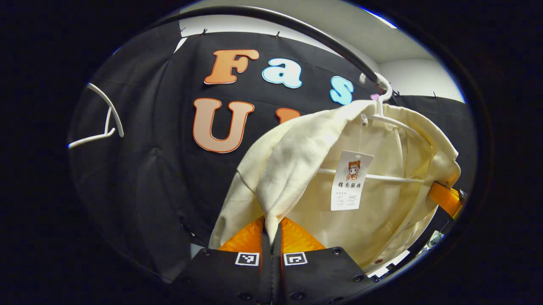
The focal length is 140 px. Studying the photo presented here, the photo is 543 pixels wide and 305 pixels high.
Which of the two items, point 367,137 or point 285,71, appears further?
point 285,71

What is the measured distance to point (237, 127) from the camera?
2.186 feet

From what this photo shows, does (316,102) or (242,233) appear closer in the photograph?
(242,233)

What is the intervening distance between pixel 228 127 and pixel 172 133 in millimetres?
351

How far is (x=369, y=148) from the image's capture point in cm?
16.7

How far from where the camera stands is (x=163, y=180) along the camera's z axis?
60.3 cm

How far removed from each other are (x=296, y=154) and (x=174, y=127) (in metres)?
0.789

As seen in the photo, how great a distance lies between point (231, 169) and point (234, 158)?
2.96 inches

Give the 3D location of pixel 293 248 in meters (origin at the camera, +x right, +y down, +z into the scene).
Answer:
(0.017, 0.077, 0.076)

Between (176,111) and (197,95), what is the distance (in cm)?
16.2

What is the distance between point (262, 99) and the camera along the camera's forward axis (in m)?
0.668

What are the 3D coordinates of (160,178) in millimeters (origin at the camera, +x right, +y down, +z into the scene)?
(-633, 156, 584)

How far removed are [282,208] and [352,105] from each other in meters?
0.167

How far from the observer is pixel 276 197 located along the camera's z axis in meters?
0.119

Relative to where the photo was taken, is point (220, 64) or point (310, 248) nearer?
point (310, 248)

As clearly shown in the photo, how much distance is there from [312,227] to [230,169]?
60.0cm

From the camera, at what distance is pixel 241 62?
24.63 inches

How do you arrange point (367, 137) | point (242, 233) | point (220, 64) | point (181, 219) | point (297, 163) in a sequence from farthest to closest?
point (181, 219), point (220, 64), point (367, 137), point (297, 163), point (242, 233)

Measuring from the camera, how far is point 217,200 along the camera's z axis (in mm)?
786

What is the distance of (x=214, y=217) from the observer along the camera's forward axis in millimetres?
833

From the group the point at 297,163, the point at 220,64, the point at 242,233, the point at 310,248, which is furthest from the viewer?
the point at 220,64

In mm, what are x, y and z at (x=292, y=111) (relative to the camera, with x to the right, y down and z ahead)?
(124, -270, 698)

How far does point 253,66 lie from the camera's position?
0.645m
